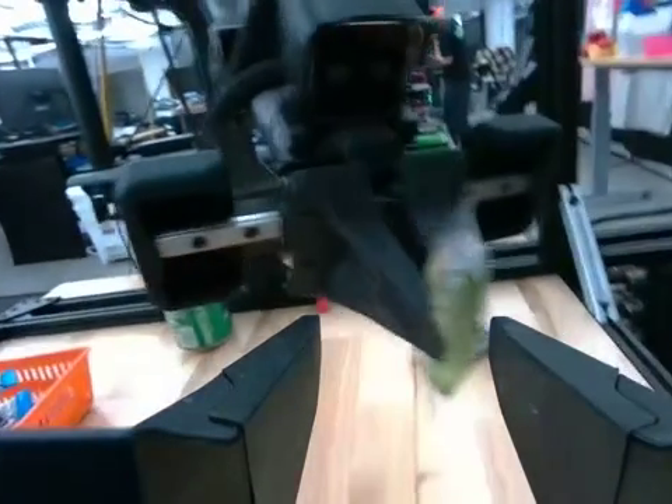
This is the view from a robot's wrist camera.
Relative to the jaws, the side-to-side position of the orange basket located at x=58, y=387 is 26.7 cm to the left.
In the gripper's forward direction, the gap from the tips to the orange basket located at x=58, y=387 measures 21.6 cm.
To line the gripper up with the orange basket located at x=58, y=387 in its own frame, it must move 17.5 cm down.
